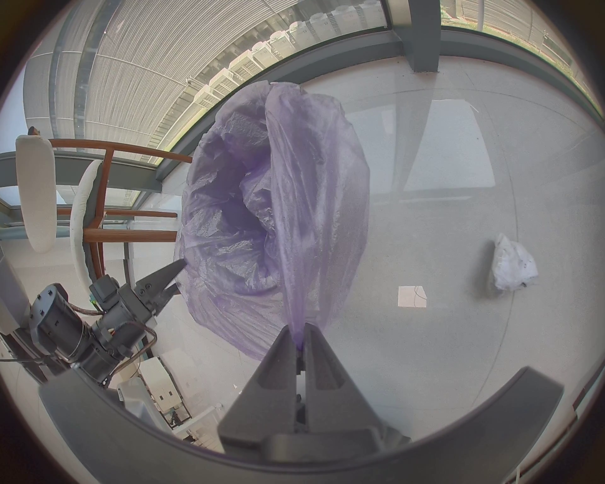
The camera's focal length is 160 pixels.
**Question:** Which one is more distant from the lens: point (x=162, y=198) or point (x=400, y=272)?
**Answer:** Point (x=162, y=198).

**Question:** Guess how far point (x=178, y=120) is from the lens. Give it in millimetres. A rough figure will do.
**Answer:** 519 mm.

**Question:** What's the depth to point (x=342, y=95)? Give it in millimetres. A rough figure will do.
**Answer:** 315 mm.

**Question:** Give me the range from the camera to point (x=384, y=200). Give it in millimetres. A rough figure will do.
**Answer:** 299 mm.

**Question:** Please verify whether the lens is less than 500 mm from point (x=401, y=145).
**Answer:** Yes.

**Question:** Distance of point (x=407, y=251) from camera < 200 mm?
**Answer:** No.

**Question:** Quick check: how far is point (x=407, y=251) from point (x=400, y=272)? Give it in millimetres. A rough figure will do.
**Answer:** 43 mm.

